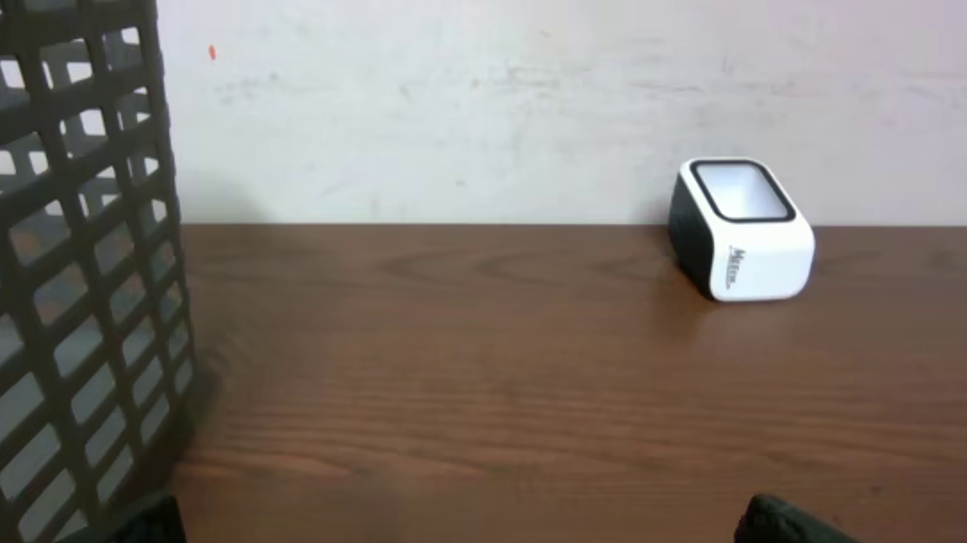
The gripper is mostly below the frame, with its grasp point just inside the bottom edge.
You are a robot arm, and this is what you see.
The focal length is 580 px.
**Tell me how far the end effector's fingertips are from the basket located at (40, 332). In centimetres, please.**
The gap from the gripper tips to the basket is around 17.2 centimeters.

